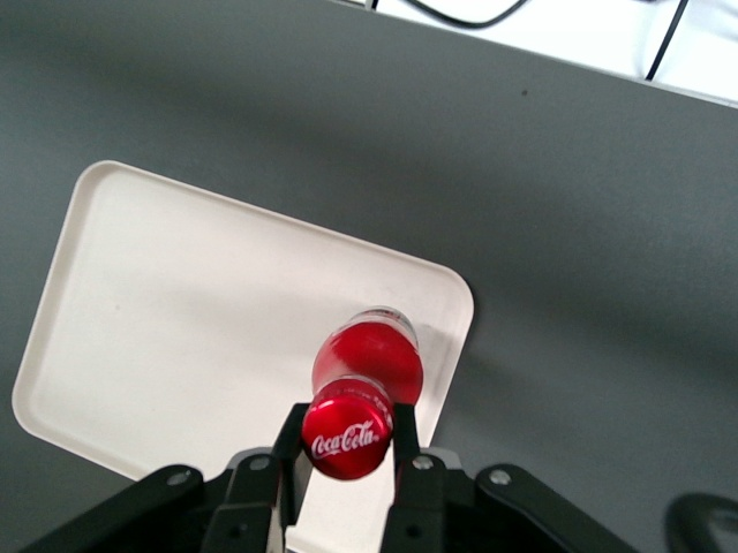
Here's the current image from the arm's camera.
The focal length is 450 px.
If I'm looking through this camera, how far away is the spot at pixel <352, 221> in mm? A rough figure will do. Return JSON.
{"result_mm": 381}
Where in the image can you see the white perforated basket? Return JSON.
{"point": null}
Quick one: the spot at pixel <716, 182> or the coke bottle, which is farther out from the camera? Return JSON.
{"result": "spot at pixel <716, 182>"}
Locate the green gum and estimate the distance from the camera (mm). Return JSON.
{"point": null, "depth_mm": null}
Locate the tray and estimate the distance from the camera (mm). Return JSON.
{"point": [173, 300], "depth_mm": 404}
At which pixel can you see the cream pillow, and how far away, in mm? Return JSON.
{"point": null, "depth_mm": null}
